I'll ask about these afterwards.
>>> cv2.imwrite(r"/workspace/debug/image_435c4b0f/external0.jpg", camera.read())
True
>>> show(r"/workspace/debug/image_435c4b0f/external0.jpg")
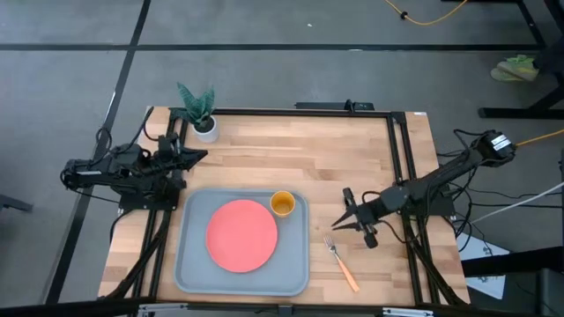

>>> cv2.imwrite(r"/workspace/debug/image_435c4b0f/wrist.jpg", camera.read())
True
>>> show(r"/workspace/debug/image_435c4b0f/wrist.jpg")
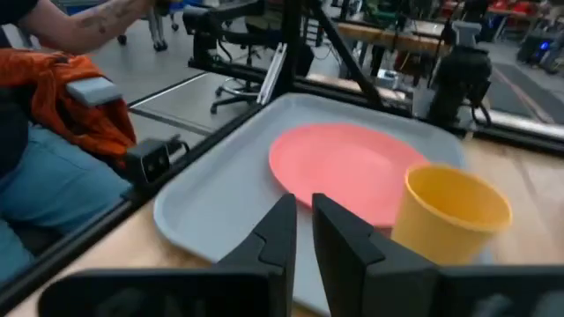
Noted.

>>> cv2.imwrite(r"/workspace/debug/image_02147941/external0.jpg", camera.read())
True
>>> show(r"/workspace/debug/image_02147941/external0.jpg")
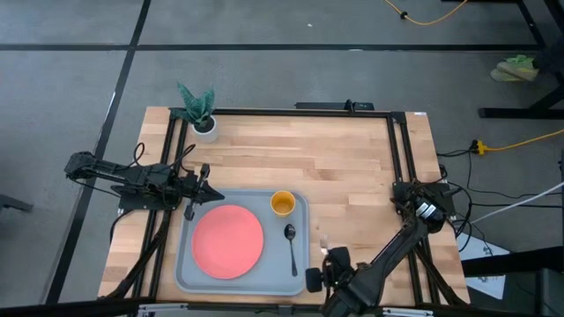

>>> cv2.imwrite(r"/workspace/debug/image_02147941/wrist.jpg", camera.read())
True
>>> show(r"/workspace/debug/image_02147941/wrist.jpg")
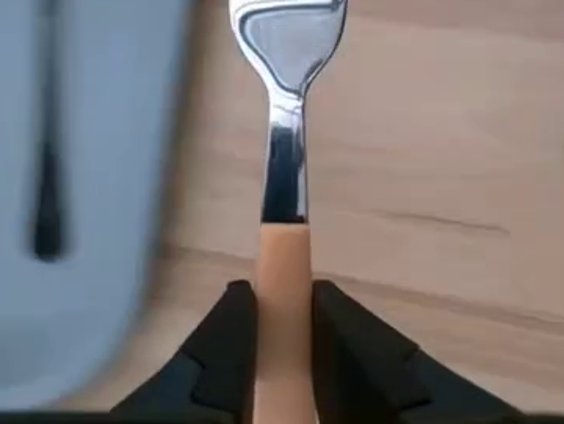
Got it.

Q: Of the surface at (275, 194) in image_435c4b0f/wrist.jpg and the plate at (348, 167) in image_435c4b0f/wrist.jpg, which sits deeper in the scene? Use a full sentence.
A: Depth comparison of the surface at (275, 194) in image_435c4b0f/wrist.jpg and the plate at (348, 167) in image_435c4b0f/wrist.jpg: the farther is the plate at (348, 167) in image_435c4b0f/wrist.jpg.
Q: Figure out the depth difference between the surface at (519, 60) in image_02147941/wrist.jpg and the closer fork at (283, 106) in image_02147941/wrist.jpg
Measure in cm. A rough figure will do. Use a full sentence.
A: Relative to the camera, the surface at (519, 60) in image_02147941/wrist.jpg is deeper than the fork at (283, 106) in image_02147941/wrist.jpg by 8 cm.
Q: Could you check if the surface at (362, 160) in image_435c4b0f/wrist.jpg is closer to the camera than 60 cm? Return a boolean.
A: true
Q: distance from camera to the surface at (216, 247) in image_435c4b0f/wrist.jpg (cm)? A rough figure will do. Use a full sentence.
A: The estimated depth of the surface at (216, 247) in image_435c4b0f/wrist.jpg from the camera is 29 cm.
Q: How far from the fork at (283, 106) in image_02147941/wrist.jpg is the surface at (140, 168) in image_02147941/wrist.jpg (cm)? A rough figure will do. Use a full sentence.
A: The distance separating the surface at (140, 168) in image_02147941/wrist.jpg and the fork at (283, 106) in image_02147941/wrist.jpg is roughly 10 cm.
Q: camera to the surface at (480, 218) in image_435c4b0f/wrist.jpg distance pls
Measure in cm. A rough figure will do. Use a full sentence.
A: The distance between the lens and the surface at (480, 218) in image_435c4b0f/wrist.jpg is 24 cm.
